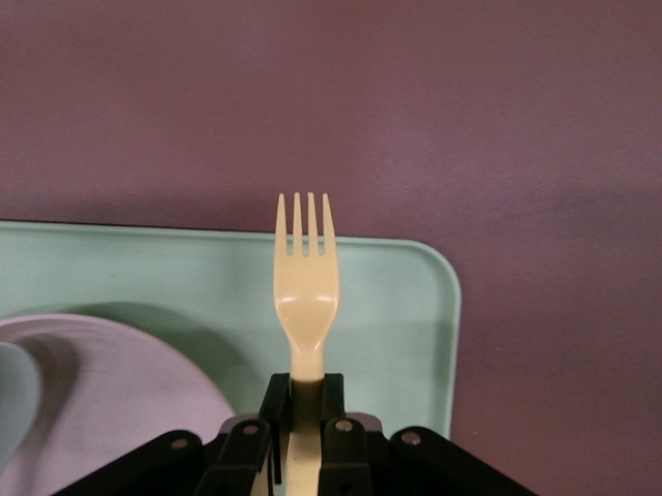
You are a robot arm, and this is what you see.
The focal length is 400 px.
[request] I want to know how far point (427, 212) is from the camera.
A: 23.6 centimetres
B: 12.8 centimetres
[reply] A
[request] Find out if the green tray at (393, 300) is farther than 10 centimetres from the camera
A: No
B: Yes
[reply] B
[request] Range to point (389, 425)?
A: 24.4 centimetres
B: 7.6 centimetres
C: 13.6 centimetres
[reply] A
[request] what is distance of point (399, 311) to the camera
A: 59.0 centimetres
B: 93.1 centimetres
C: 23.8 centimetres
D: 37.5 centimetres
[reply] C
[request] How far from the camera would you say point (64, 126) is?
A: 22.0 centimetres
B: 35.1 centimetres
C: 56.0 centimetres
D: 89.3 centimetres
[reply] A
